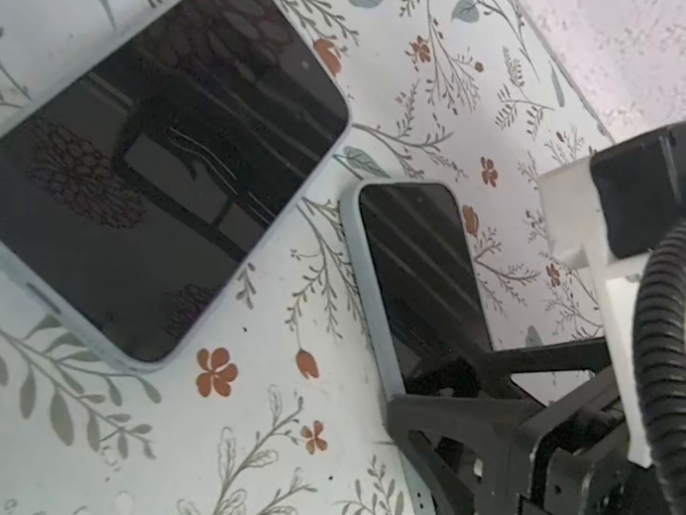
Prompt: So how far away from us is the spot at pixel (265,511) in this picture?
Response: 22.9 centimetres.

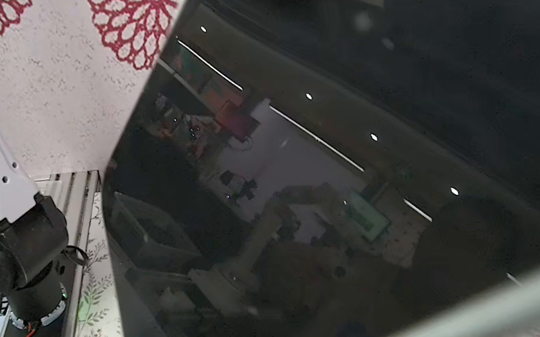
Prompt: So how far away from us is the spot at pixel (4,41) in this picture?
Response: 54.8 centimetres.

